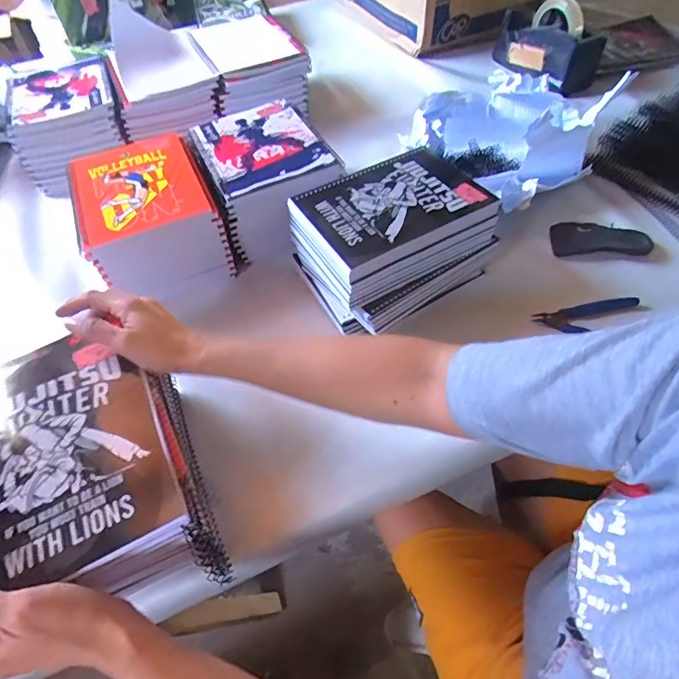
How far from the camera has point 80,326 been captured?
0.389 meters

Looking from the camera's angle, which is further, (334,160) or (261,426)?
(334,160)

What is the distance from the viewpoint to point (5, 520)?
1.056 feet

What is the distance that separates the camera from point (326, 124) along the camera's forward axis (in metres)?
0.961

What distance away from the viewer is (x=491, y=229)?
529mm

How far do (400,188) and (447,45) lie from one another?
606 mm

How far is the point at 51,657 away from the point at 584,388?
1.169 feet

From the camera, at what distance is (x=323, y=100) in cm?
93.0

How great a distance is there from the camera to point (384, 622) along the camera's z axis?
104.9cm

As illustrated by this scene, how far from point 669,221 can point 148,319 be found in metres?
0.666

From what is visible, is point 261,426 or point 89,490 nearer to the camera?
point 89,490

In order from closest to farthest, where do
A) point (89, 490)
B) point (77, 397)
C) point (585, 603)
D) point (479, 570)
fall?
1. point (585, 603)
2. point (89, 490)
3. point (77, 397)
4. point (479, 570)

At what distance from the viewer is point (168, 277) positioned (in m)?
0.569

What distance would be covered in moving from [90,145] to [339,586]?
1037mm

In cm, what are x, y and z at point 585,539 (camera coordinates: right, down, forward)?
(15.8, 12.8, 29.3)

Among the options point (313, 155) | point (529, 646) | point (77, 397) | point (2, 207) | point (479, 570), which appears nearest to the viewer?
point (77, 397)

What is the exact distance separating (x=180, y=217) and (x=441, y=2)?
0.733 m

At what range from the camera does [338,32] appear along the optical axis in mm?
1105

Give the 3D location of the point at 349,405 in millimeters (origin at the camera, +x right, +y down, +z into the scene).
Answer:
(8, 55, 380)

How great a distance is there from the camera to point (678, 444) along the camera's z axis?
21.2cm

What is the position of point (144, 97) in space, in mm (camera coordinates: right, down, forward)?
(-308, -381, 719)

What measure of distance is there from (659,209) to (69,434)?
0.754 meters
